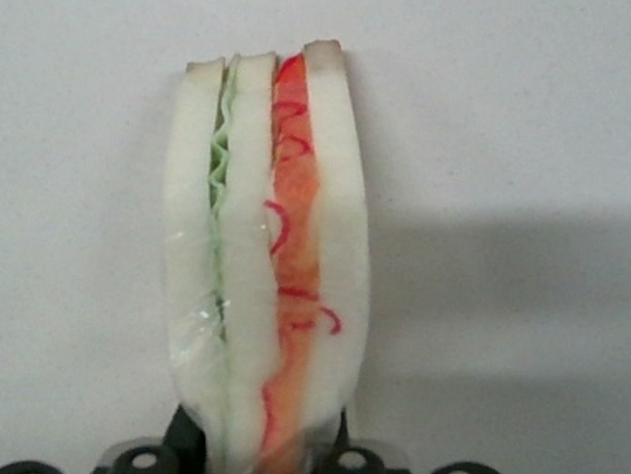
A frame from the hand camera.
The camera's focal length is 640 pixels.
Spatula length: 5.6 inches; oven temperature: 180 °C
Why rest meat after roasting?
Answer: Resting lets the juices redistribute so the meat stays moist when it is cut.
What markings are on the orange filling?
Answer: Thin, curved red streaks
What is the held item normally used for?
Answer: Eating, as a snack or light meal
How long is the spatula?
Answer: The spatula is 5.6 inches long.
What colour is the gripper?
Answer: Black
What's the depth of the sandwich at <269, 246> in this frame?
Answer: 13.8 centimetres
